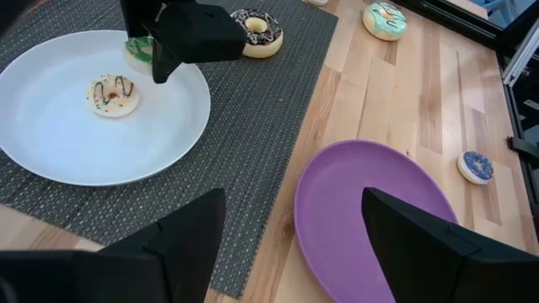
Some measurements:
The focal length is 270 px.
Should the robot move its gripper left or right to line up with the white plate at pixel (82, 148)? left
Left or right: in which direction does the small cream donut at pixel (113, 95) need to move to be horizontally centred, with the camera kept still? right
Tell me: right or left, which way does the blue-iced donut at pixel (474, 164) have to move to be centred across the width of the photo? left
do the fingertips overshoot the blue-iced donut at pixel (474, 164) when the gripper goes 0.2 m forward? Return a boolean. false
